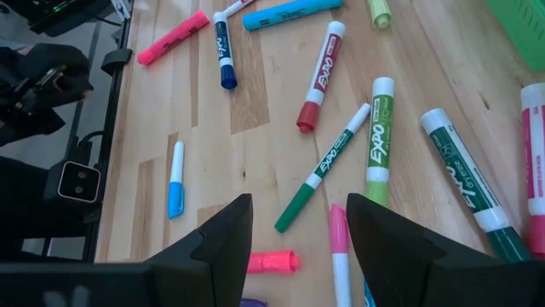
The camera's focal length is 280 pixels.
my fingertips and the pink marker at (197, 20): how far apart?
13.9 in

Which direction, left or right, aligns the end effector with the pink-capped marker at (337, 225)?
right

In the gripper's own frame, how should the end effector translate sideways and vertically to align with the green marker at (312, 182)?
0.9 in to the right; 1.9 in down

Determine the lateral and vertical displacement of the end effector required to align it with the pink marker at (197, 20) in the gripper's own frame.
4.5 in to the left; 3.8 in up

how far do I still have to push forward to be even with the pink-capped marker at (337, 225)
3.4 in

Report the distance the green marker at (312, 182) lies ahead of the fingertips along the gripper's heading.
4.6 in

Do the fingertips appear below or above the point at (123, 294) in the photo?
above

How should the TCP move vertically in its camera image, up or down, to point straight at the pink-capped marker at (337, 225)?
down

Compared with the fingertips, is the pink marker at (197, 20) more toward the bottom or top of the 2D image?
top

